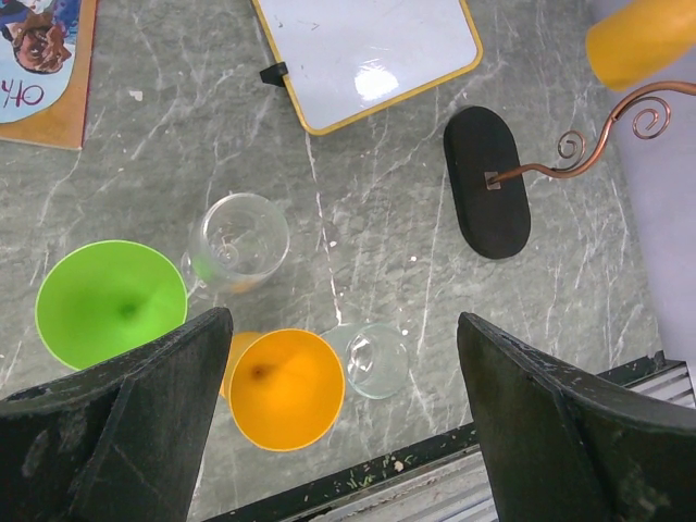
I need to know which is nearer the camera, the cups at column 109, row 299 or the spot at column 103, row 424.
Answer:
spot at column 103, row 424
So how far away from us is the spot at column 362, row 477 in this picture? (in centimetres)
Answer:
49.6
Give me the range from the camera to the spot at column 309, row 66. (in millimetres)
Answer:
473
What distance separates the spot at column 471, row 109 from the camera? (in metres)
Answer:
0.596
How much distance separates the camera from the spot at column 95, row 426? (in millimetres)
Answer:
74
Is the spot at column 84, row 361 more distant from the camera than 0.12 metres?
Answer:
yes
